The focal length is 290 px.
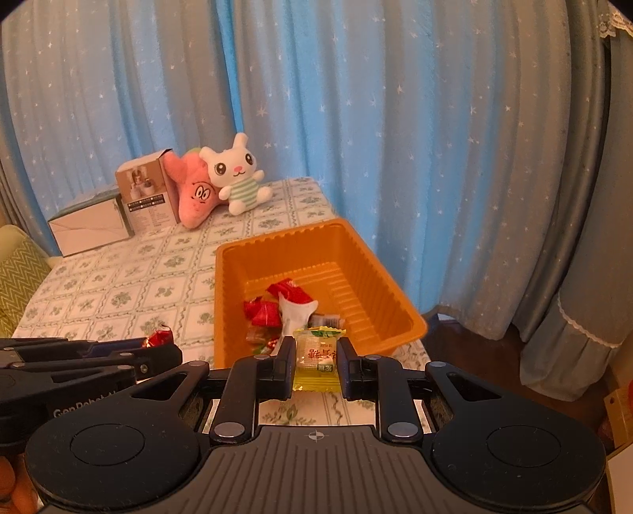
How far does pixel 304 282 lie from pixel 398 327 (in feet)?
0.625

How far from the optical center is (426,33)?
1.880 feet

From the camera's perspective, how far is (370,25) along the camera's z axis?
604mm

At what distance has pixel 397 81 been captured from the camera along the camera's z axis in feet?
2.263

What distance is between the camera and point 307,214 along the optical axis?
0.642 metres

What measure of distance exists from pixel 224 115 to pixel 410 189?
2.003 feet

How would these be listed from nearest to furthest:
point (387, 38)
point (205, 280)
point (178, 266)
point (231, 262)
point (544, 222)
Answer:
1. point (231, 262)
2. point (205, 280)
3. point (178, 266)
4. point (387, 38)
5. point (544, 222)

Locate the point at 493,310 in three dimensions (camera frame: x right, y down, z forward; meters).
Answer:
(0.768, 0.160, 1.104)

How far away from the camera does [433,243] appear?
40.92 inches

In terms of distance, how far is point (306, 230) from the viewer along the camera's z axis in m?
0.475

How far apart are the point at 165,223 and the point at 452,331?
125.5cm

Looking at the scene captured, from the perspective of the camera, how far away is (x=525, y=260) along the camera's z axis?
2.973 ft

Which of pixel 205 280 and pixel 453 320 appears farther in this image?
pixel 453 320

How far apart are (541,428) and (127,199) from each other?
0.828m

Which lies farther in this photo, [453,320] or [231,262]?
[453,320]

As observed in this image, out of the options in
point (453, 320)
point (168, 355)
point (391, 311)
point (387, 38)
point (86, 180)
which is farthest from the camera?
point (453, 320)

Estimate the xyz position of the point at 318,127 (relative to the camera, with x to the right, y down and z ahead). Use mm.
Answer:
(9, -442, 823)

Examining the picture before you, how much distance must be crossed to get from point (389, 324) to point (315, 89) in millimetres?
732

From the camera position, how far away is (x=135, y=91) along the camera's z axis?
741 millimetres

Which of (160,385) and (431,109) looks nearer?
(160,385)

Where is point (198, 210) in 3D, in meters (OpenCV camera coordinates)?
(-0.277, -0.149, 0.652)

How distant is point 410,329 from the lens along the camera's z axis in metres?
0.294

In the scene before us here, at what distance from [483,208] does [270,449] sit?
1.119 meters
